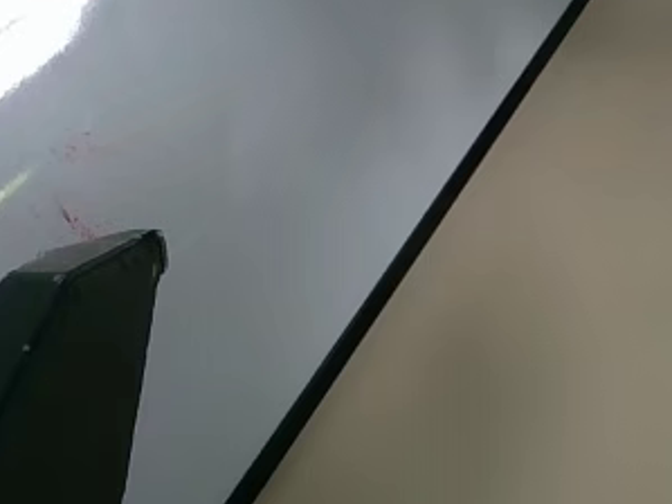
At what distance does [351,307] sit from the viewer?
0.622 ft

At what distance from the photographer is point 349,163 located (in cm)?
19.4

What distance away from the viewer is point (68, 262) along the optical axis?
0.284 ft

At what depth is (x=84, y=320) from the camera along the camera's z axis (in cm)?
8.0

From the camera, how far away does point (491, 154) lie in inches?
8.70

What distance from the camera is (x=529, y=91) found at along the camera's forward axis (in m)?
0.23

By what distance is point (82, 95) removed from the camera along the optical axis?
16.8cm

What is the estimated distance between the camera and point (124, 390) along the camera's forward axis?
0.301ft

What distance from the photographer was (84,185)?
0.17 metres
